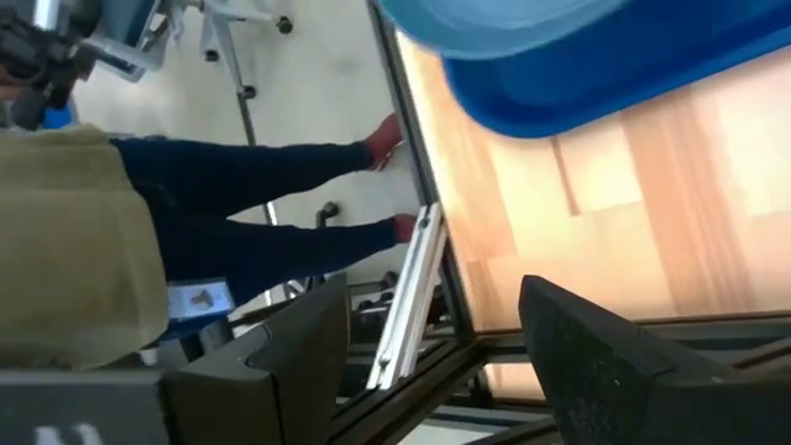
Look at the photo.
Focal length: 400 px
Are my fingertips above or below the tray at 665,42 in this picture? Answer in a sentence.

In the picture, the fingertips are below the tray at 665,42.

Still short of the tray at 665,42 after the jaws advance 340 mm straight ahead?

No.

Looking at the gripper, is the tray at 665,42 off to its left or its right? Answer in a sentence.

To grasp the tray at 665,42, the jaws have to slide right.

